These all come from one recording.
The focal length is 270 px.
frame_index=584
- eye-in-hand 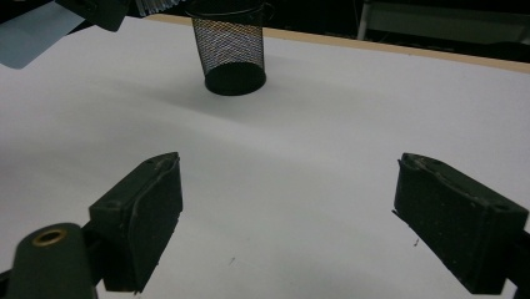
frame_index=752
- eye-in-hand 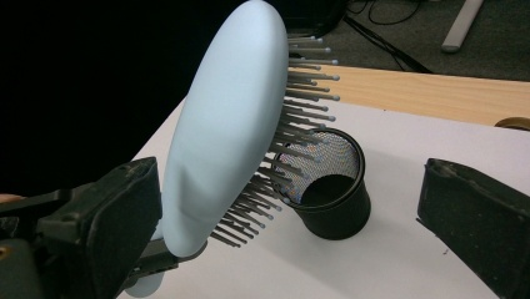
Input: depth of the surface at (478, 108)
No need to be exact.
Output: 35 centimetres
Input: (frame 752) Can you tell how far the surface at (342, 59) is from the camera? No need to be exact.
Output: 145 centimetres
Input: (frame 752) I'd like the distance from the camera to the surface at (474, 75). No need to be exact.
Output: 109 centimetres
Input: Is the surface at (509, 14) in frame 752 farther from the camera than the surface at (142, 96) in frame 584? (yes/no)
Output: Yes
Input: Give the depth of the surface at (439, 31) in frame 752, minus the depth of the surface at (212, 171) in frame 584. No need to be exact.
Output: 104 centimetres
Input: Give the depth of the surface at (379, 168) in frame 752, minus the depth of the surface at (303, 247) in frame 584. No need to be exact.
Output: 14 centimetres
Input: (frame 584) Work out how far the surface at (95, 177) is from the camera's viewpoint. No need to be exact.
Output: 25 centimetres
